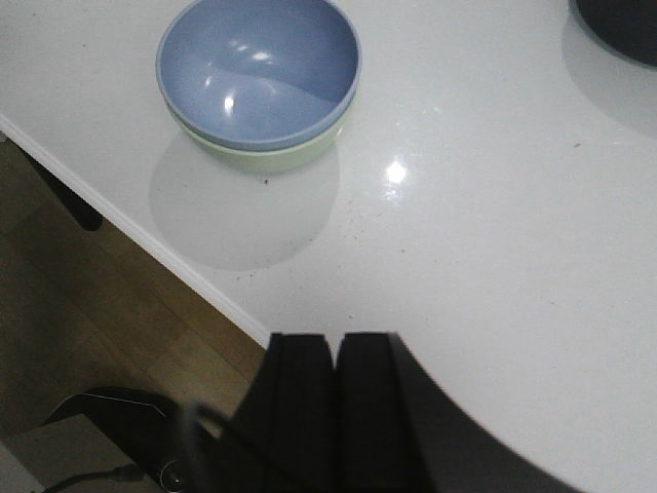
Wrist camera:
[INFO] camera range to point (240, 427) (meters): 0.08
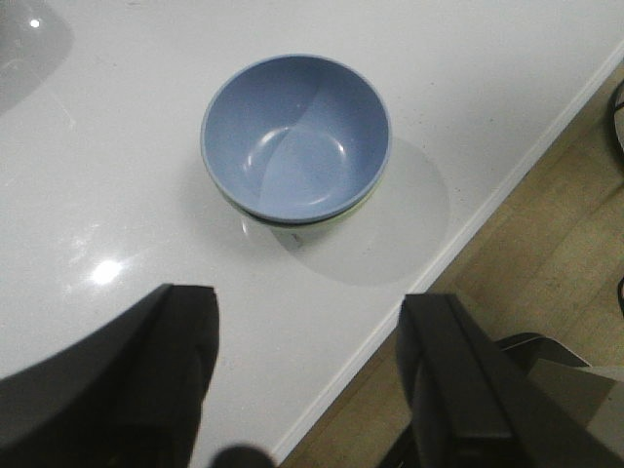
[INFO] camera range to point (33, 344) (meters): 0.36
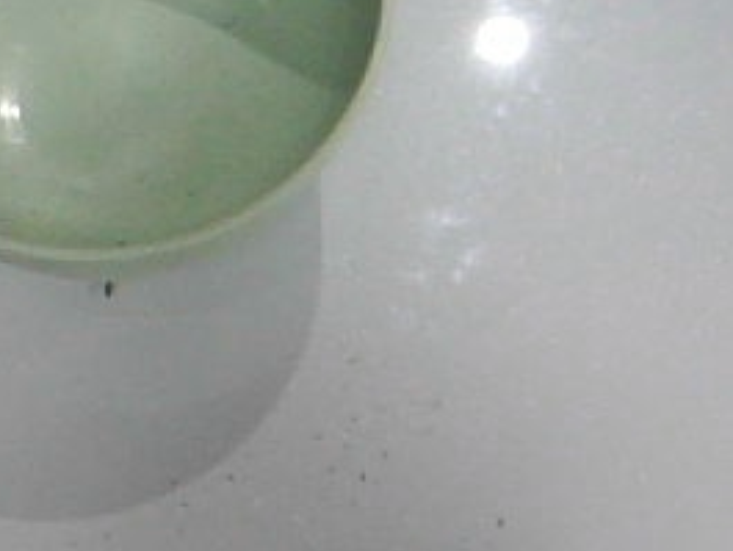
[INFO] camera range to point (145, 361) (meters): 0.34
